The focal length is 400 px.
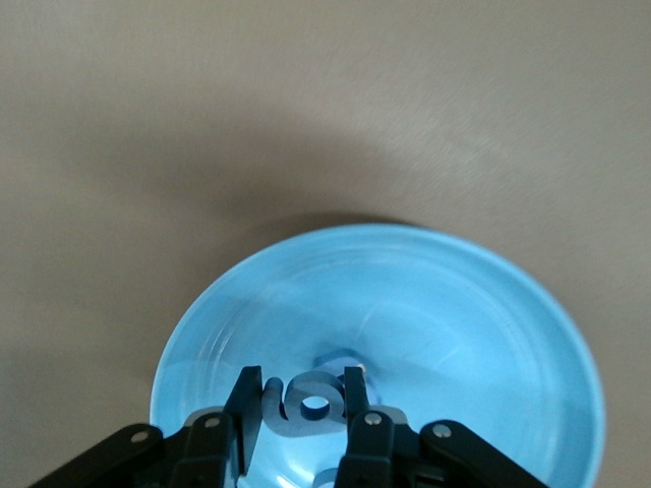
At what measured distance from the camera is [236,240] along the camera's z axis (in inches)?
7.11

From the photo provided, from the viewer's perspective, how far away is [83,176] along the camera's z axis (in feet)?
0.581

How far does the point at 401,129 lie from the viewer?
16.7cm

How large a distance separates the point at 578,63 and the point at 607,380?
147mm

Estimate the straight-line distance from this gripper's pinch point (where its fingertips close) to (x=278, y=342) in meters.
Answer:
0.030

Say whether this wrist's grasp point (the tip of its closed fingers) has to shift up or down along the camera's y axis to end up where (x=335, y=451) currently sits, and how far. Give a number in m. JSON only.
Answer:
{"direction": "down", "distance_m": 0.044}

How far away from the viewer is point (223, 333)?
0.181 metres

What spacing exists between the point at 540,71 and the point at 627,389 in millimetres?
156

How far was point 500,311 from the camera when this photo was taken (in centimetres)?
17.5

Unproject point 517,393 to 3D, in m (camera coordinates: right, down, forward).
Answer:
(0.090, 0.070, 0.185)

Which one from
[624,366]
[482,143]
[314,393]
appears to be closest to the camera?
[314,393]

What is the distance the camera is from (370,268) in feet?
0.572

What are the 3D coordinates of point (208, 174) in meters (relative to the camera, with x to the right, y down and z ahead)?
(-0.053, -0.032, 0.175)

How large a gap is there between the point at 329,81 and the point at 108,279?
13.8cm

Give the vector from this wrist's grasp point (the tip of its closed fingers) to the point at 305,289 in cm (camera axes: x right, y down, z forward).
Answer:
(0.1, -4.0, 1.5)

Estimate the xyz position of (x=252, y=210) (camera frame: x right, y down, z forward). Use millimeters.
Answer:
(-34, -16, 177)

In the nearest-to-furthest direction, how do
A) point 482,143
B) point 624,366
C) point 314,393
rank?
1. point 314,393
2. point 482,143
3. point 624,366

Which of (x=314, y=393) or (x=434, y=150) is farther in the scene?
(x=434, y=150)

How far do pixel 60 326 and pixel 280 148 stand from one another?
0.465ft

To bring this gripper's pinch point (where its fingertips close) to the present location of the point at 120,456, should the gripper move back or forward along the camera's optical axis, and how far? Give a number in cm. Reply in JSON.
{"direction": "back", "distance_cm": 6.4}

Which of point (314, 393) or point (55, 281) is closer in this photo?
point (314, 393)

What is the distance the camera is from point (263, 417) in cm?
14.4

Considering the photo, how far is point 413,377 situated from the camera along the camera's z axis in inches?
7.40

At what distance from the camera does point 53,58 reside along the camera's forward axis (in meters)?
0.166

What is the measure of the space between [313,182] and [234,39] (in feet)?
0.221

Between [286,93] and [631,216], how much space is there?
0.159m
